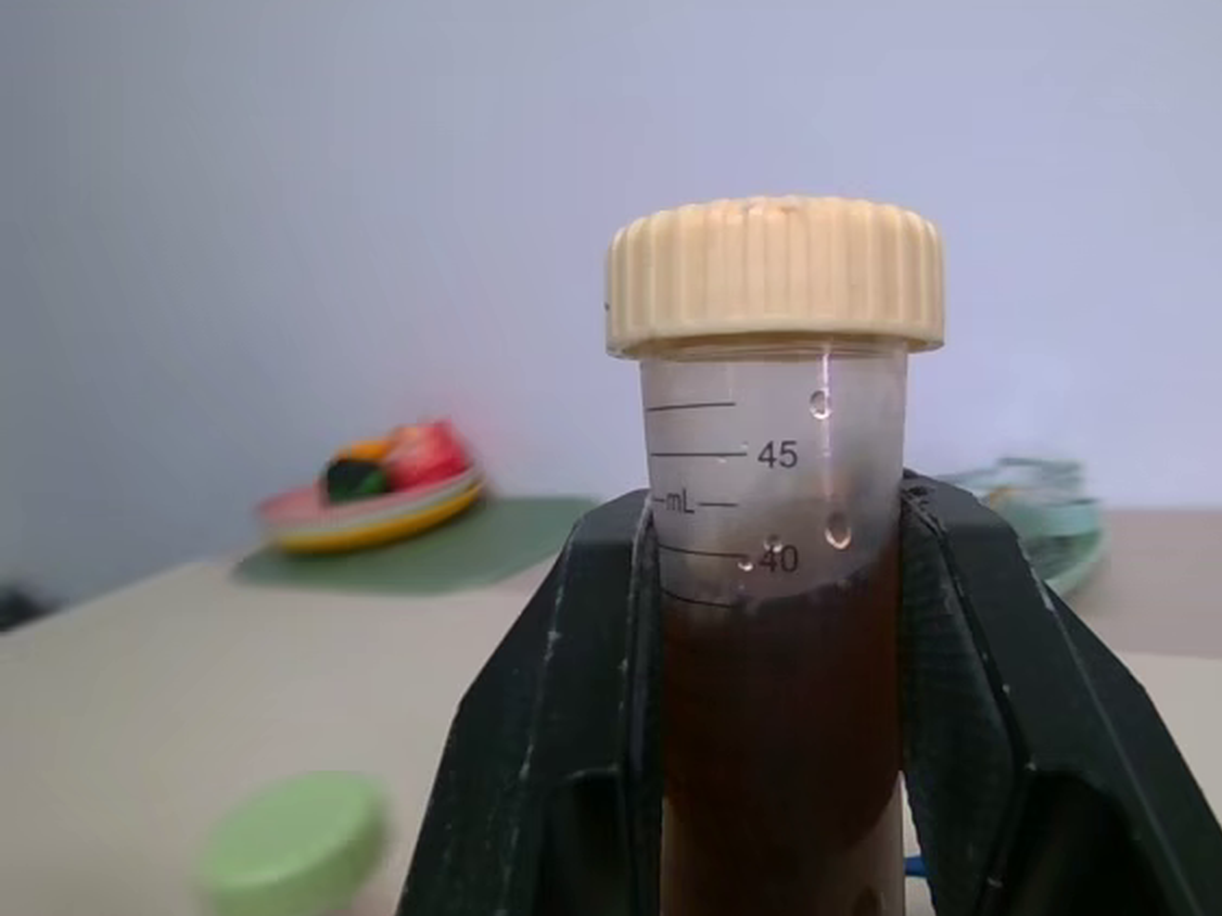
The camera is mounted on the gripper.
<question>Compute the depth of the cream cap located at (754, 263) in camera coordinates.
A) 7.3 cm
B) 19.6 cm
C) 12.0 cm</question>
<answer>A) 7.3 cm</answer>
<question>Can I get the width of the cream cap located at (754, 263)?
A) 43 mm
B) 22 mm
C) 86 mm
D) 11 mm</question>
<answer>D) 11 mm</answer>
